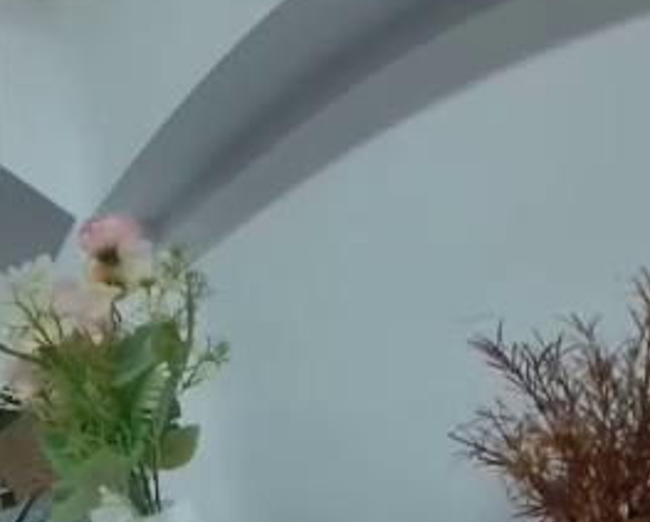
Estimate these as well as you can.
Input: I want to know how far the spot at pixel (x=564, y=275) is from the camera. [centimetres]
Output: 43.9 centimetres
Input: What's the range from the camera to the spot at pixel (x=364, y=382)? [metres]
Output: 0.554 metres
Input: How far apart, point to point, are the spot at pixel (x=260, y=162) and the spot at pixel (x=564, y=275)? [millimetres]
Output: 506 millimetres
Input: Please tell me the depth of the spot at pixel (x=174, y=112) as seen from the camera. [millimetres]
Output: 594 millimetres
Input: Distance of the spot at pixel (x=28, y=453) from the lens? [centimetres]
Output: 162.0 centimetres
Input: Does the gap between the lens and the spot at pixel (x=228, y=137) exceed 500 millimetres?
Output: yes
